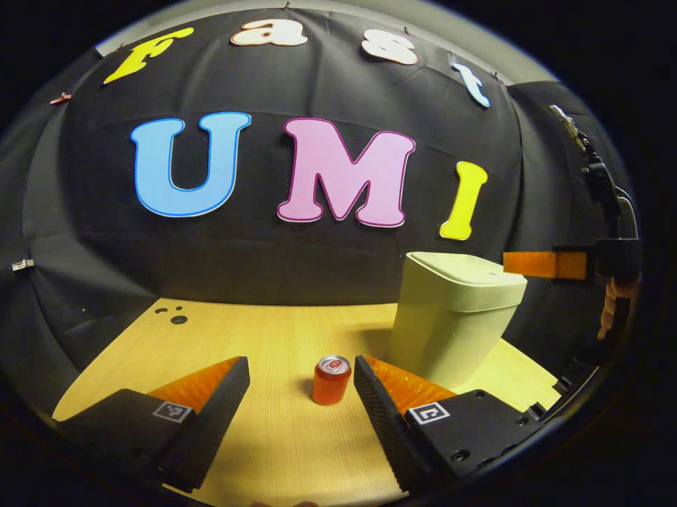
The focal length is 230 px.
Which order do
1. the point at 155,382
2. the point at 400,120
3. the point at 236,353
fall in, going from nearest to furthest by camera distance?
the point at 155,382, the point at 236,353, the point at 400,120

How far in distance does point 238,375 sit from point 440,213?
2.163 feet

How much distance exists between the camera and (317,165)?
52.4 centimetres

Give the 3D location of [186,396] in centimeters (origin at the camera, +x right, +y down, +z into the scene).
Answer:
(-7.2, 8.3, 7.2)

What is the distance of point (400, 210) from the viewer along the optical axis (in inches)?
23.51

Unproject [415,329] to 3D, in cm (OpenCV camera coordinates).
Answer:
(13.9, 14.7, 36.1)

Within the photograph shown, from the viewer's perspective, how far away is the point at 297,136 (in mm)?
484

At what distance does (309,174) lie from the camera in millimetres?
531

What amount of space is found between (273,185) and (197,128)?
10.77 inches

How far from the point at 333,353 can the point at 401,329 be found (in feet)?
0.583

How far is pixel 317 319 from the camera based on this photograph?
63.6cm

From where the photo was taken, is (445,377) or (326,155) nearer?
(445,377)

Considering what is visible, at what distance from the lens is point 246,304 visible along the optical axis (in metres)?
0.640

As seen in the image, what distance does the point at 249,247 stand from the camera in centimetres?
57.1

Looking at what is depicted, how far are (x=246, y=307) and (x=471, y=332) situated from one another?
1.993ft

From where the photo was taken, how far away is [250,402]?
0.293 meters

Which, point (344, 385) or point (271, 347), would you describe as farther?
point (271, 347)

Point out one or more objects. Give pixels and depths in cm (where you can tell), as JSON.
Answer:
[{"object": "table", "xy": [270, 437]}, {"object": "pop can", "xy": [331, 380], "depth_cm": 29.5}]
